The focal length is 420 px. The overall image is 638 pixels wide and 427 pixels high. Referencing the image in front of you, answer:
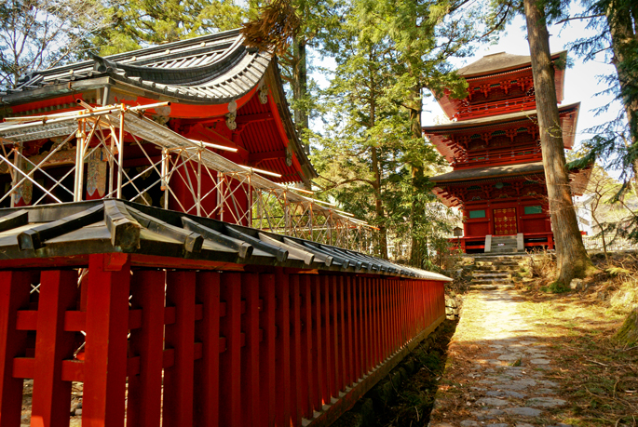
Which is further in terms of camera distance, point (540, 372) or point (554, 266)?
point (554, 266)

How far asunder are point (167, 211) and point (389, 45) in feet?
52.1

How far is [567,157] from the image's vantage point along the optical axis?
3900 cm

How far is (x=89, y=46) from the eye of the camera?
1966 cm

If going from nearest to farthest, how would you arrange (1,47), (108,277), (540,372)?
(108,277), (540,372), (1,47)

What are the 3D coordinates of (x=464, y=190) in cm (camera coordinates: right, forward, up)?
(774, 2228, 124)

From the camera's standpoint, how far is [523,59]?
22375 millimetres

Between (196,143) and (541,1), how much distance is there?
1065 centimetres

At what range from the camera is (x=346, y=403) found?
4.28m

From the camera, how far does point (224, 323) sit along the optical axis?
259 cm

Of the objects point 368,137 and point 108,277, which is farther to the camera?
point 368,137

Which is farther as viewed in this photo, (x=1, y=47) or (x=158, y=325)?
(x=1, y=47)

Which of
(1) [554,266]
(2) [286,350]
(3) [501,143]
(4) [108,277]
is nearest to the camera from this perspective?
(4) [108,277]

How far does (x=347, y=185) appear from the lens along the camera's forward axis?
69.2 ft

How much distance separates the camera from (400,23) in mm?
13758

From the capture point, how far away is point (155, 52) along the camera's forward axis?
32.1ft

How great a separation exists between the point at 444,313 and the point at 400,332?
265 inches

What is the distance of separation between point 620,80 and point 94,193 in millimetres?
10783

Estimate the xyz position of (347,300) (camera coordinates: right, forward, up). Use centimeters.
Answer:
(33, 472, -99)

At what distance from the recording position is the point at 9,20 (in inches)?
701

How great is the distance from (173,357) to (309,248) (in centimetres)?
152

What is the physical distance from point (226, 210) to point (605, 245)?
1165cm

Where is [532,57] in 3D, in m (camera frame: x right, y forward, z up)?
(7.12, 13.96, 5.22)
